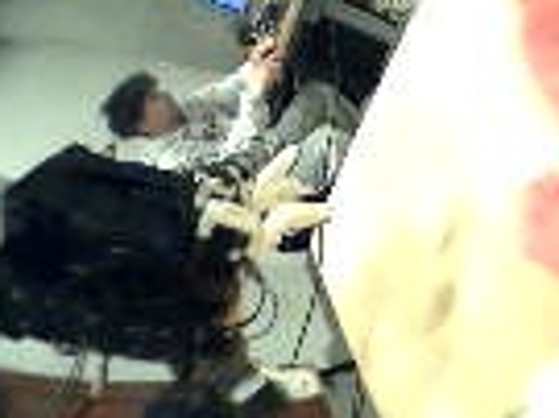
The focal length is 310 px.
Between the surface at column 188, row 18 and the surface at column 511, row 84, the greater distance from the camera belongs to the surface at column 188, row 18.
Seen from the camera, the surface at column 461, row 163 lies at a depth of 27.2 centimetres.
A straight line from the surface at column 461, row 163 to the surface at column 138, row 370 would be 171.4 centimetres long.
